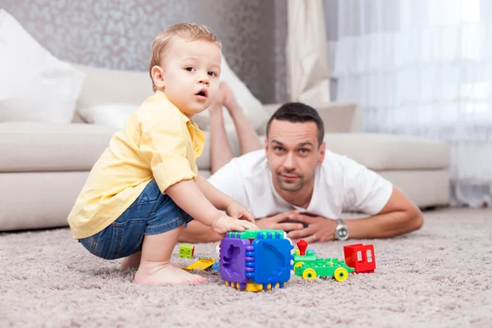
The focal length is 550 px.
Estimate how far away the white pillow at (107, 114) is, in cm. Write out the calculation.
Opposite edges: (77, 110), (135, 110)
Physical size ≈ 28.1 cm
Size in pixels = 135 - 77 = 58 px
Distance from the camera = focal length * physical size / size in pixels = 550 * 28.1 / 58 = 266.5 cm
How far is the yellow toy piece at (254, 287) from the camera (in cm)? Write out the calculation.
Opposite edges: (225, 284), (283, 286)
Physical size ≈ 11.8 cm
Size in pixels = sqrt((283 - 225)^2 + (286 - 284)^2) = 58 px
Distance from the camera = focal length * physical size / size in pixels = 550 * 11.8 / 58 = 111.9 cm
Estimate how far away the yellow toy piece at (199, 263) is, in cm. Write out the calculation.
Opposite edges: (183, 268), (212, 265)
Physical size ≈ 7.2 cm
Size in pixels = sqrt((212 - 183)^2 + (268 - 265)^2) = 29 px
Distance from the camera = focal length * physical size / size in pixels = 550 * 7.2 / 29 = 136.6 cm
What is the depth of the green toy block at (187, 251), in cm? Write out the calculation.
Opposite edges: (178, 251), (194, 251)
Physical size ≈ 4.4 cm
Size in pixels = 194 - 178 = 16 px
Distance from the camera = focal length * physical size / size in pixels = 550 * 4.4 / 16 = 151.2 cm
